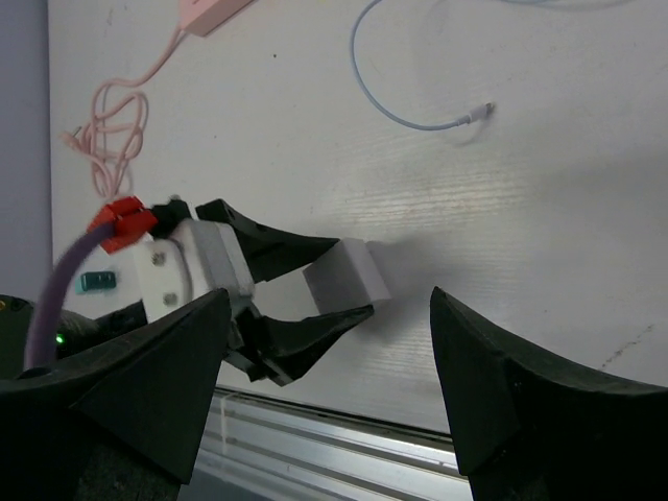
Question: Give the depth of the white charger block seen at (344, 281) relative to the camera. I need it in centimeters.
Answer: 31.1 cm

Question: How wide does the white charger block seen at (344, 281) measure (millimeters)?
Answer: 56 mm

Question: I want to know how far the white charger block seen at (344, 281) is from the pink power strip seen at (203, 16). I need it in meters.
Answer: 0.343 m

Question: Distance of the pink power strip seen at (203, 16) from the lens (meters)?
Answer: 0.441 m

